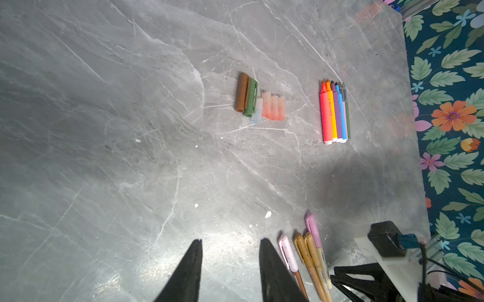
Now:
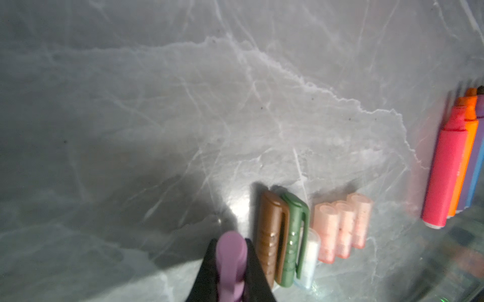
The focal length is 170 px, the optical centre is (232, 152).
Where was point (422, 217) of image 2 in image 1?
[323, 140]
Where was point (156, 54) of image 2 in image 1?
[215, 22]
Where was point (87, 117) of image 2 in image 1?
[196, 28]
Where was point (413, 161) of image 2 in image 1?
[309, 103]
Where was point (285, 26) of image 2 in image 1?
[249, 30]
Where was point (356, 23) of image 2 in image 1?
[272, 38]
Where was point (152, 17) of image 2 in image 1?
[215, 15]
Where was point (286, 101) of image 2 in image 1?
[249, 50]
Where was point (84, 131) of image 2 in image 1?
[194, 31]
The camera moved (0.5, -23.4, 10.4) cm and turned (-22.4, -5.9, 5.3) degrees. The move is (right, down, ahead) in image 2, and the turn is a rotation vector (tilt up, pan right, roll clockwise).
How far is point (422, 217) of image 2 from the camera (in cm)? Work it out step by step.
Match in image 1: (323, 140)
Lens distortion: small
Corrected for the turn = (323, 140) rotated by (22.4, 5.9, -5.3) degrees = (356, 52)
Disparity in y = 52 - 217 = -165 px
Pixels from centre = 52 - 152 = -100 px
Depth = (focal length × move down - pixels from centre × move ahead) / disparity = (170 × (-23.4) - (-100) × 10.4) / (-165) = (-3978 - (-1040)) / (-165) = -2938 / (-165) = 17.8 cm
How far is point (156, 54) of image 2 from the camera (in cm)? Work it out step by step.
Match in image 1: (215, 22)
Lens distortion: small, but non-square pixels can throw off triangulation
Depth by eye ≈ 6.7 cm
